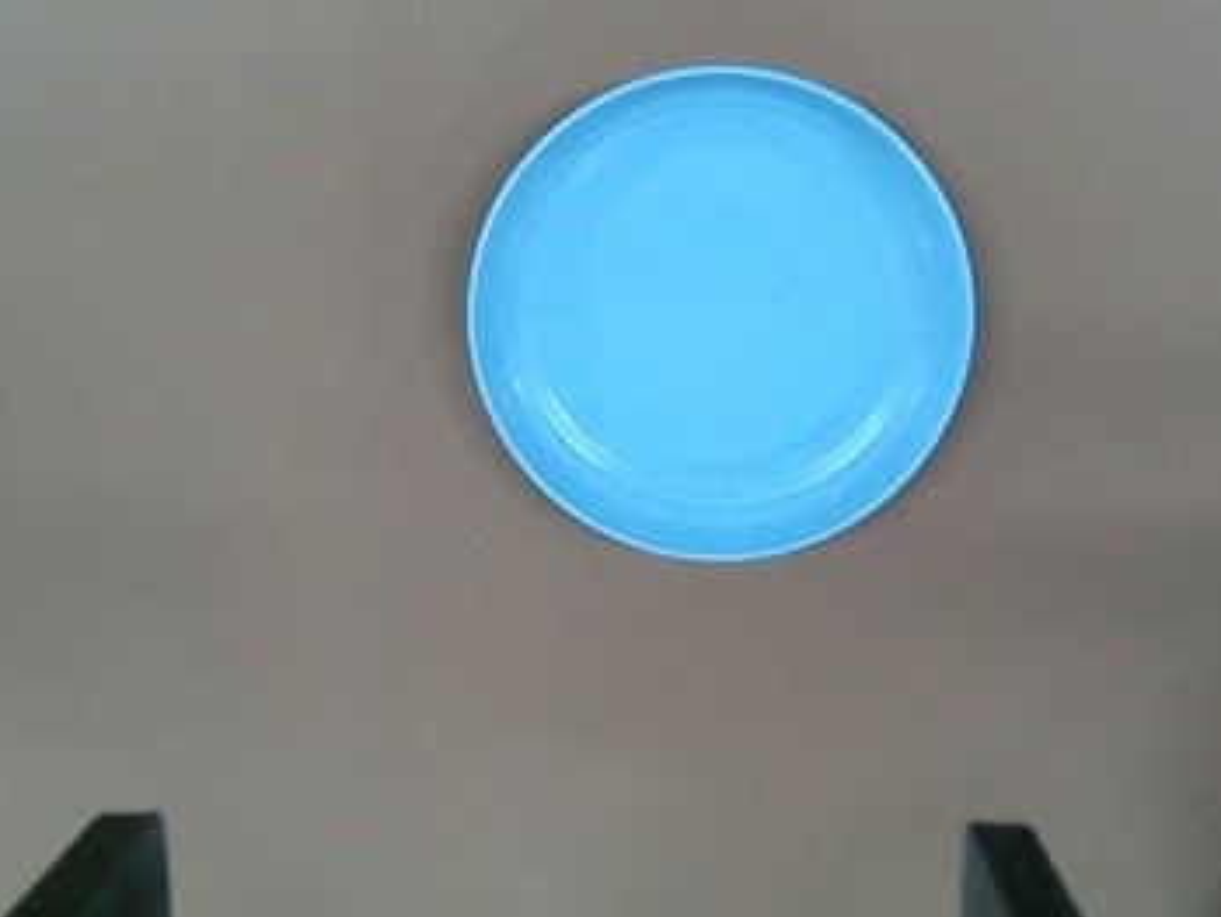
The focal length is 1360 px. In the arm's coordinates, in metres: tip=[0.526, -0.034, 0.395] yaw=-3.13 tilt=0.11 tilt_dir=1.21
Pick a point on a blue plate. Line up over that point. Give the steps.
Blue plate: at (723, 312)
Going straight down, the gripper lands at: (671, 299)
Gap right in the picture ≈ 0.021 m
Gap up in the picture ≈ -0.005 m
Picture right, in the arm's axes = (cos(yaw), sin(yaw)) = (cos(-3.13), sin(-3.13)) = (-1.000, -0.012)
Picture up, in the arm's axes = (-sin(yaw), cos(yaw)) = (0.012, -1.000)
Move = gap right × picture right + gap up × picture up = 0.021 × (-1.000, -0.012) + (-0.005) × (0.012, -1.000) = (-0.021, 0.005) m
New position = tip + move = (0.526, -0.034) + (-0.021, 0.005) = (0.505, -0.029) m
Length of the move = √((-0.021)² + 0.005²) = 0.022 m
Lined up to begin with (within 0.02 m)? 0.022 ≥ 0.02, so no
